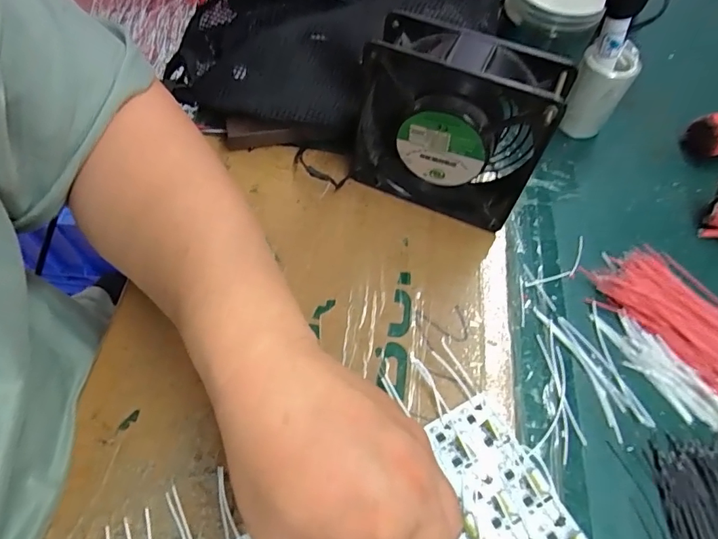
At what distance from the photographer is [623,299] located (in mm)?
334

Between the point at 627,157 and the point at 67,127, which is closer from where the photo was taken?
the point at 67,127

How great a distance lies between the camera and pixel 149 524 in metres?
0.248

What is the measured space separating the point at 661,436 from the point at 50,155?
1.257 ft

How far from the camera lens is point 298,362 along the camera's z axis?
0.207 m

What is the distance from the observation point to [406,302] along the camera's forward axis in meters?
0.327

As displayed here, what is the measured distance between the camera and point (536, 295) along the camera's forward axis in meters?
0.341

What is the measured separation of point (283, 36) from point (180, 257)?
238 mm

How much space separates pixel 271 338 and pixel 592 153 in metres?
0.337

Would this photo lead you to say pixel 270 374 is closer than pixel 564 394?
Yes

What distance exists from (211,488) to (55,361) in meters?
0.127

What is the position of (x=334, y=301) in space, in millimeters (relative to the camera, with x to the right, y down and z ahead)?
(-17, 22, 324)

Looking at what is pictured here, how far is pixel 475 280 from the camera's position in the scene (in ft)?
1.109

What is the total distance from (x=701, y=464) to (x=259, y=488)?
10.03 inches

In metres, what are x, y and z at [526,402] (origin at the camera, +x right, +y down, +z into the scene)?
(0.103, 0.083, 0.303)

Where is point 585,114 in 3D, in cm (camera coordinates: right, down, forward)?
(18.4, -12.7, 39.9)

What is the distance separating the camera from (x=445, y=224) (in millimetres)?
365

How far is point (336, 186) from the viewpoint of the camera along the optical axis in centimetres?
36.6

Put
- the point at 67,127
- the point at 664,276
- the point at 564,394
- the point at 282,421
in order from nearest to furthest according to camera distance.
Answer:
the point at 282,421, the point at 67,127, the point at 564,394, the point at 664,276

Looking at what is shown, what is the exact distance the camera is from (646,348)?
320 mm

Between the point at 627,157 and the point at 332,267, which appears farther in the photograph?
the point at 627,157

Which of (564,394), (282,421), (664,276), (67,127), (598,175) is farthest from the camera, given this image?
(598,175)

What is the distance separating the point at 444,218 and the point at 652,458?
0.655 feet
